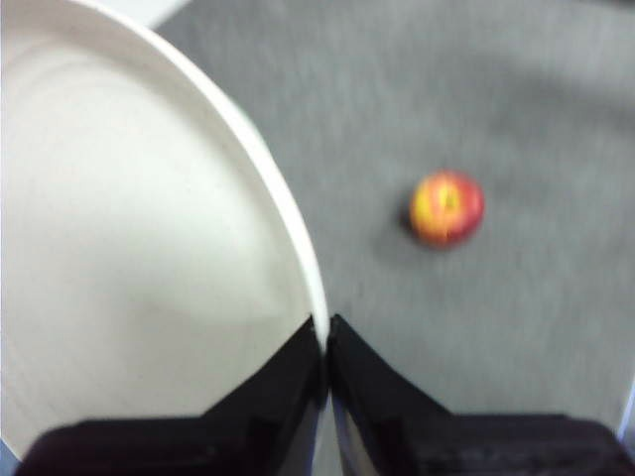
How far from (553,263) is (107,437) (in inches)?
19.22

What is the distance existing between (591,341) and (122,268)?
1.385 ft

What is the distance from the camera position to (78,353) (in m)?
0.184

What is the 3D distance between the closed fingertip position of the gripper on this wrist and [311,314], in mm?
9

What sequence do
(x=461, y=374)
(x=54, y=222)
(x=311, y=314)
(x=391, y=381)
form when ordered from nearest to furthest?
1. (x=391, y=381)
2. (x=311, y=314)
3. (x=54, y=222)
4. (x=461, y=374)

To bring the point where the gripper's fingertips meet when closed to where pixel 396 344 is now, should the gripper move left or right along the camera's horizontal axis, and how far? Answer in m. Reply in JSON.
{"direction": "right", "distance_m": 0.069}

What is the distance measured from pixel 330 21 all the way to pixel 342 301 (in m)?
0.467

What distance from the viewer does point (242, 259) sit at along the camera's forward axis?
5.77 inches

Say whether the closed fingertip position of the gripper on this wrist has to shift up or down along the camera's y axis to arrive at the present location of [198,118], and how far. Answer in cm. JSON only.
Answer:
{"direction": "up", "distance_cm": 6.4}

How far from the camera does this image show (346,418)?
0.319 ft

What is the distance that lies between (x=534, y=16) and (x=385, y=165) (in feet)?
1.177

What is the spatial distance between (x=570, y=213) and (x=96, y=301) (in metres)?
0.481

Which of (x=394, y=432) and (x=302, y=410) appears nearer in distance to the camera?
(x=394, y=432)

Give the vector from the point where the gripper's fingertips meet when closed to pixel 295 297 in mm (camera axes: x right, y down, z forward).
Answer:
(-9, -9, 9)

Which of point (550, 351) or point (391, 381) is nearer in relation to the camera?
point (391, 381)

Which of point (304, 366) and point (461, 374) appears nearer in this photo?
point (304, 366)

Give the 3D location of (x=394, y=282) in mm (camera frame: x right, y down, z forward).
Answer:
(73, 45, 470)

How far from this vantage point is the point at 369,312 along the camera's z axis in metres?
0.454

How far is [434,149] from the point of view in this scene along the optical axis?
1.819 feet

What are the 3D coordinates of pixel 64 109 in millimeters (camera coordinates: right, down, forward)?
(-89, -44, 155)

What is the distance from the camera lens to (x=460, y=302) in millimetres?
452

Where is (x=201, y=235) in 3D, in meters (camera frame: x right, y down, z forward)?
(-0.041, -0.001, 0.150)

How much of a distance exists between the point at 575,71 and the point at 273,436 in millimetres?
683

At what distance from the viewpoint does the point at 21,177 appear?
171mm

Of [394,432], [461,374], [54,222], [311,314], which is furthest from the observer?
[461,374]

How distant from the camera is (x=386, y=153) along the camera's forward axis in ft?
1.829

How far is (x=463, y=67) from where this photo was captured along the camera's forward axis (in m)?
0.623
